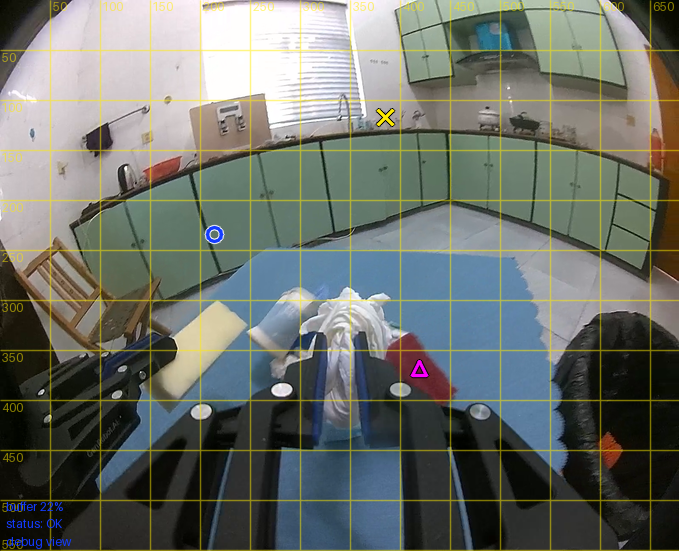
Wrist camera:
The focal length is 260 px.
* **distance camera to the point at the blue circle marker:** 146 cm
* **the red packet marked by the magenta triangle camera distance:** 23 cm
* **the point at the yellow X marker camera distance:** 225 cm
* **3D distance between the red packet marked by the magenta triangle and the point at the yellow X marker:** 267 cm
